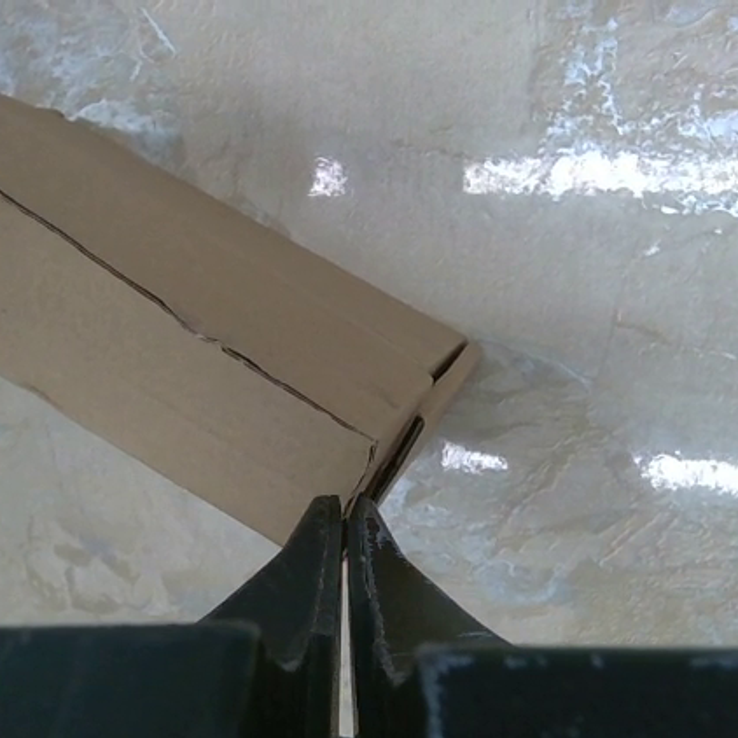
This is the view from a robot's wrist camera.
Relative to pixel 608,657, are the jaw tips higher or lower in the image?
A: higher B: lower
A
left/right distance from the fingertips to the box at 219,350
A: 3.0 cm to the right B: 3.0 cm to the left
B
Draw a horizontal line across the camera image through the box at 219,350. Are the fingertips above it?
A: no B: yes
A
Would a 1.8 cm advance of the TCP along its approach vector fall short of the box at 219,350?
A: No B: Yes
B
